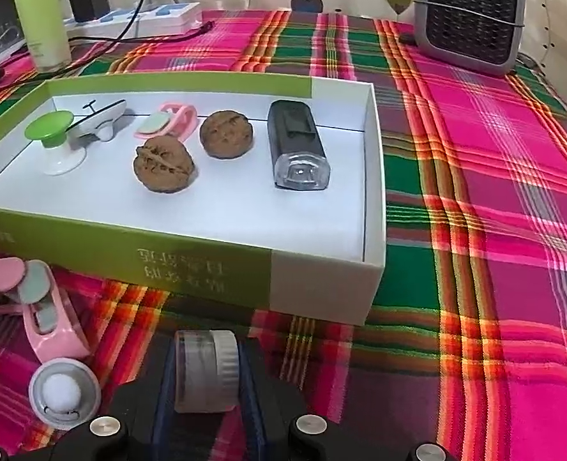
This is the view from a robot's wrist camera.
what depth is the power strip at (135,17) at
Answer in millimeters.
413
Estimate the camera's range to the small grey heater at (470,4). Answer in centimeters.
31.1
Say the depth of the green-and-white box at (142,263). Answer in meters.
0.143
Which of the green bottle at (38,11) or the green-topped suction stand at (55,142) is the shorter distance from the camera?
green-topped suction stand
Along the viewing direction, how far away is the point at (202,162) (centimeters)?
22.0
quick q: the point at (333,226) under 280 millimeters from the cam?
Yes
